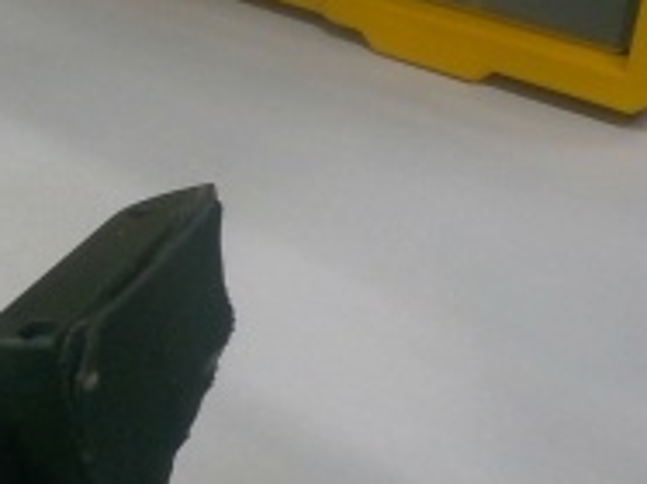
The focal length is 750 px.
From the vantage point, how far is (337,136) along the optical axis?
279 mm

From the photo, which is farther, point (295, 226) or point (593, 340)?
point (295, 226)

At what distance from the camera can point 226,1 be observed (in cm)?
37.2

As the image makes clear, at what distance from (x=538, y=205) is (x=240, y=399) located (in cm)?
11.7

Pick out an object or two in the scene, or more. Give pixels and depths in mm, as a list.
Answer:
- cabinet (486, 39): 290 mm

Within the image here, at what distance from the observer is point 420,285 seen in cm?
22.0

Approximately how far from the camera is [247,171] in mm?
265

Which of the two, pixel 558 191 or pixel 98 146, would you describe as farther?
pixel 98 146

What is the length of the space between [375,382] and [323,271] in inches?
1.71

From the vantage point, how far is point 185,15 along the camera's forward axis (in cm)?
36.1

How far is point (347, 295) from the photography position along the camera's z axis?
0.218m

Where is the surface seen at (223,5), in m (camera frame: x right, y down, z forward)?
(-0.048, -0.116, 0.370)

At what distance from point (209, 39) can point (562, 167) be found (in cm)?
16.9

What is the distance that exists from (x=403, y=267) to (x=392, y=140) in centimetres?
6.9

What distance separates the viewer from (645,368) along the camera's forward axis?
19.2 centimetres

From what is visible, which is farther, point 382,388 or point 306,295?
point 306,295

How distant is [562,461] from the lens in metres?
0.174

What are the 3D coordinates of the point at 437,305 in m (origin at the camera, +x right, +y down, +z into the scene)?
(0.033, 0.018, 0.213)
